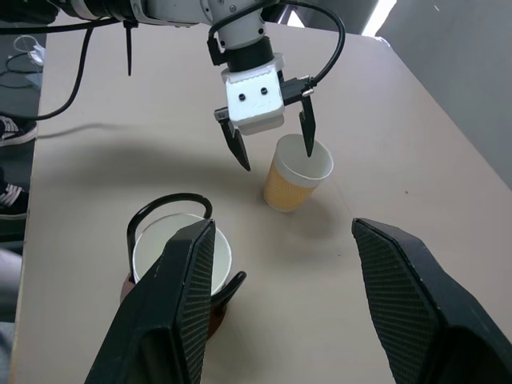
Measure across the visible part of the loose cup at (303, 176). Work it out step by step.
Real span ≈ 6.3 cm
Opposite edges: (270, 166), (322, 182)
Span in the image = √((322 - 270)² + (182 - 166)²) = 54 px
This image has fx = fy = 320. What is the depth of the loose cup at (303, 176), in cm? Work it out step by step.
Distance = focal length · real span / span in the image = 320 · 6.3 / 54 = 37.3 cm
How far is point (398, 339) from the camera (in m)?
0.073
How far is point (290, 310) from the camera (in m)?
0.339
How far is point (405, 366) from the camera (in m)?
0.070
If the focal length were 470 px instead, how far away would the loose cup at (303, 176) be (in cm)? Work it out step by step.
Distance = focal length · real span / span in the image = 470 · 6.3 / 54 = 54.8 cm
